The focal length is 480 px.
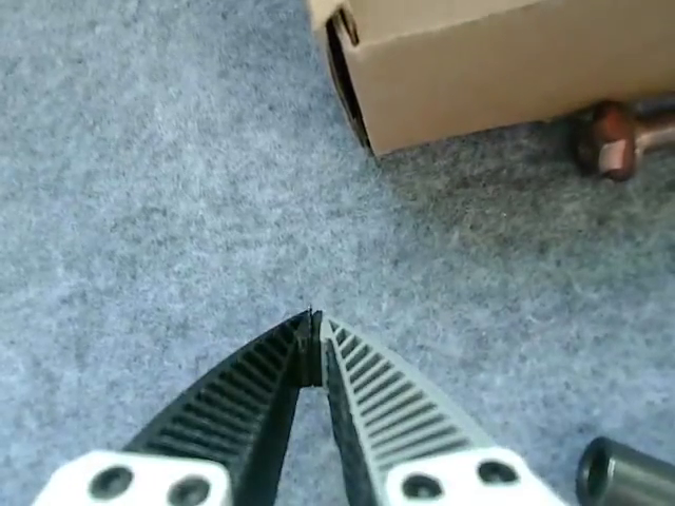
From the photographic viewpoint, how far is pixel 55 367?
0.144m

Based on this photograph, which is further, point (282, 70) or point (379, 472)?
point (282, 70)

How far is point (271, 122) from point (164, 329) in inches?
2.67

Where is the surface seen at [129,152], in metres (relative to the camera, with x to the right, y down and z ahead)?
(-0.061, -0.029, 0.147)

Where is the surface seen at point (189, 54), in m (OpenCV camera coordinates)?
(-0.043, -0.059, 0.147)

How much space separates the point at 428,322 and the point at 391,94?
2.37 inches

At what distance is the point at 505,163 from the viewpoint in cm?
12.9

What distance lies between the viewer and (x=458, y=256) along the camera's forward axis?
128mm

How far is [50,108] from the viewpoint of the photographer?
6.03 inches

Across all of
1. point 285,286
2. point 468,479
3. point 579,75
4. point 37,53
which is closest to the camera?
point 468,479

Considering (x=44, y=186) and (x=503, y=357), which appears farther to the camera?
(x=44, y=186)

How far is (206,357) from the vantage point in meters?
0.136

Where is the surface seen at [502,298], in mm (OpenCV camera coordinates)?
(45, 13, 125)

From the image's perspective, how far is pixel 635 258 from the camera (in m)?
0.121

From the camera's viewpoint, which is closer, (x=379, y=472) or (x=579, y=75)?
(x=379, y=472)

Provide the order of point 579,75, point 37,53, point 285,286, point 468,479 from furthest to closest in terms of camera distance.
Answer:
point 37,53 > point 285,286 > point 579,75 > point 468,479

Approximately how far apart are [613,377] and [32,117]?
0.185 m

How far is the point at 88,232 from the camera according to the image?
146 millimetres

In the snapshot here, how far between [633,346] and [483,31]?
0.285 ft

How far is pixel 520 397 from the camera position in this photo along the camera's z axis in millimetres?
122

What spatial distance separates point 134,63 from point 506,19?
0.116 metres

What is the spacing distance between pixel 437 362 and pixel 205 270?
0.070 m

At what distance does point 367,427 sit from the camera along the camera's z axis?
86 millimetres
